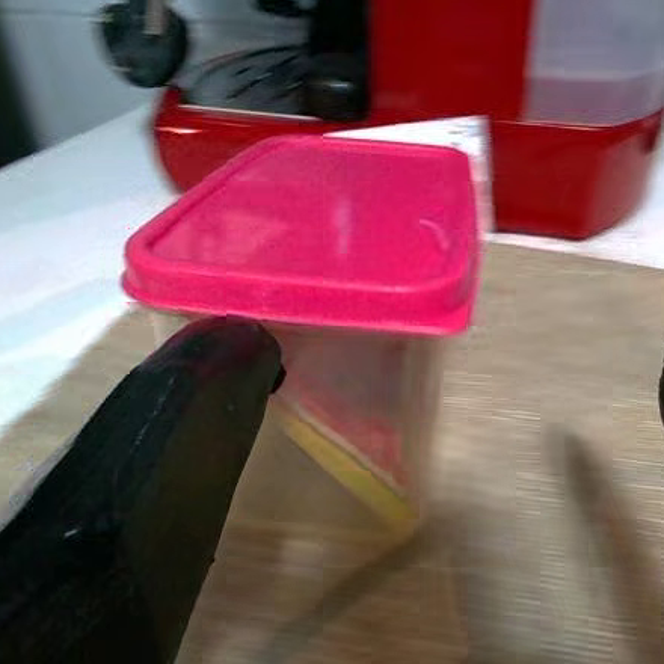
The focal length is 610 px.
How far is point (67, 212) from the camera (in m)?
0.29
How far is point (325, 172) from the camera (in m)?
0.15
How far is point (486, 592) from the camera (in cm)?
12.8
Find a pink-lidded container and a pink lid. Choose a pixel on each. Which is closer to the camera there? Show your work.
Pink-lidded container: at (279, 260), depth ≈ 11.0 cm
Pink lid: at (296, 210), depth ≈ 13.1 cm
Compare the depths: 11.0 < 13.1
Answer: pink-lidded container
